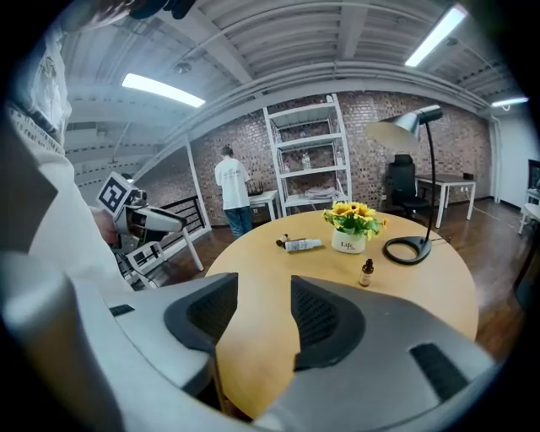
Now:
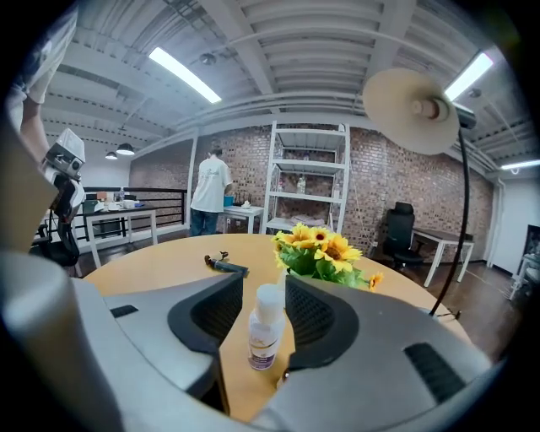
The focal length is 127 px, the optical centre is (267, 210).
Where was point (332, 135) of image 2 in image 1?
[323, 107]
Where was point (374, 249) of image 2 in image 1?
[384, 202]
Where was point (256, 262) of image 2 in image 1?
[308, 234]
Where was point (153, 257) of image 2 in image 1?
[236, 257]
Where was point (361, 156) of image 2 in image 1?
[353, 118]
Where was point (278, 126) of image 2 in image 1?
[268, 111]
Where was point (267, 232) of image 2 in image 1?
[287, 211]
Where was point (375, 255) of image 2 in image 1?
[386, 207]
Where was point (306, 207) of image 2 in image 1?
[314, 178]
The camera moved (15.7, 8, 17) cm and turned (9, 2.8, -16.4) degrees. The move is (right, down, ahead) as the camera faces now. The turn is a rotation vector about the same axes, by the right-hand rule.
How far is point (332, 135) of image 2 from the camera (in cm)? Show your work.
Match in image 1: (323, 107)
Lens distortion: too large to triangulate
Estimated depth ≈ 139.4 cm
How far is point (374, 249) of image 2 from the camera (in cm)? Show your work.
Match in image 1: (384, 202)
Lens distortion: too large to triangulate
Estimated depth ≈ 180.5 cm
